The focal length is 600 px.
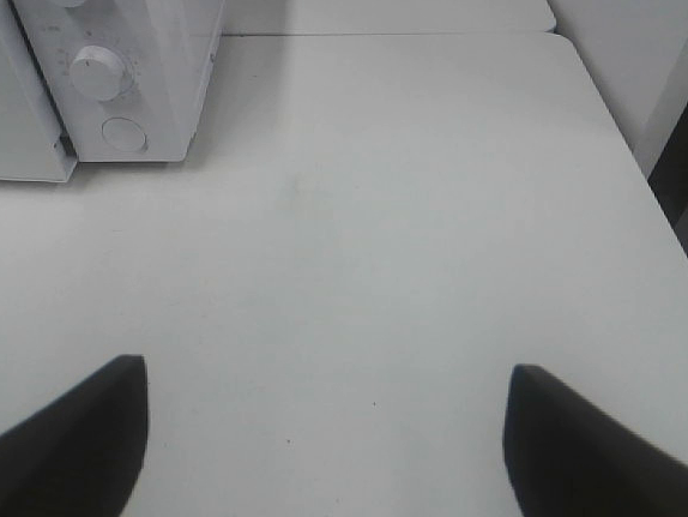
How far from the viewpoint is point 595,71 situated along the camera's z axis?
638 millimetres

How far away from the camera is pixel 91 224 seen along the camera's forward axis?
49.3cm

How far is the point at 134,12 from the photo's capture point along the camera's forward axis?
42.0 cm

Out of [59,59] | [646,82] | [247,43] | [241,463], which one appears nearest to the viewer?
[241,463]

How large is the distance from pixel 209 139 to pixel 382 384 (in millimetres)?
301

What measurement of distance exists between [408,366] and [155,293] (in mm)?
194

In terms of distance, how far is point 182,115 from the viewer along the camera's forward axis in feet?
1.663

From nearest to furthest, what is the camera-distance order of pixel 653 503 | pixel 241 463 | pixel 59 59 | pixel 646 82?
pixel 653 503
pixel 241 463
pixel 59 59
pixel 646 82

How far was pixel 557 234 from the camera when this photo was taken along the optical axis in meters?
0.480

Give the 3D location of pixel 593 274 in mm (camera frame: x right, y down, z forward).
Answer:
(186, 11, 453)

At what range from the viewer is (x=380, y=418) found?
0.378 meters

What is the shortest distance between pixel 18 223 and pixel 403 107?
364mm

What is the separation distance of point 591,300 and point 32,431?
41.7 centimetres

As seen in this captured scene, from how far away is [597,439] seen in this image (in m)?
0.092

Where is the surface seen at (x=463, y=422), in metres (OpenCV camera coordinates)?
(0.074, 0.102, 0.376)

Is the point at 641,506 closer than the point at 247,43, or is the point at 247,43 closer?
the point at 641,506

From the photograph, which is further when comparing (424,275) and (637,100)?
(637,100)

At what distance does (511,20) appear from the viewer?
2.302 feet

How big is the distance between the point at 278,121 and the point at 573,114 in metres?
0.285

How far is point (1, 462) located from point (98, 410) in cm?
1.7

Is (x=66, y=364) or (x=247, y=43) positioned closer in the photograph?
(x=66, y=364)

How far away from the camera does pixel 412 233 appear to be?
1.583 ft

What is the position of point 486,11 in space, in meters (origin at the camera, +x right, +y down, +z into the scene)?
(0.169, -0.295, 0.717)
